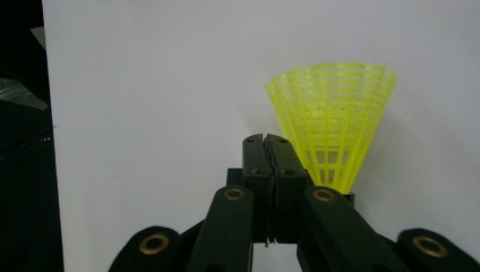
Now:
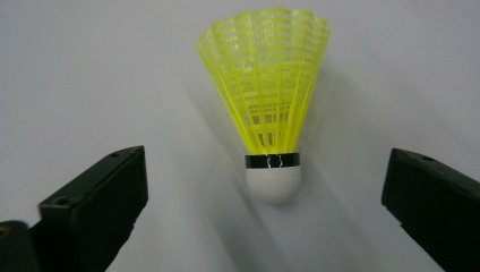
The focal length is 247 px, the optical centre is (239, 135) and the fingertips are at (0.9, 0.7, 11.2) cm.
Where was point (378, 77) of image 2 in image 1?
[435, 125]
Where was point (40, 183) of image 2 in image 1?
[105, 187]
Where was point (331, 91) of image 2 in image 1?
[386, 134]
